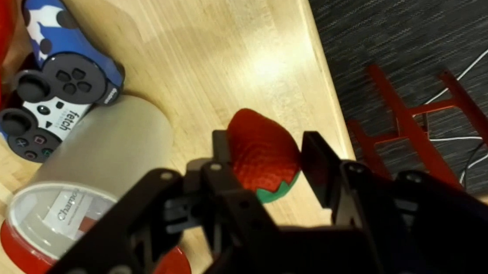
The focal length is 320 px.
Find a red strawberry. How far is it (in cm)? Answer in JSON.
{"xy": [263, 148], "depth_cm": 15.9}
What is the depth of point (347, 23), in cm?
123.5
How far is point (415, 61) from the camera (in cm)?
129.8
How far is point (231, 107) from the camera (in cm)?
28.8
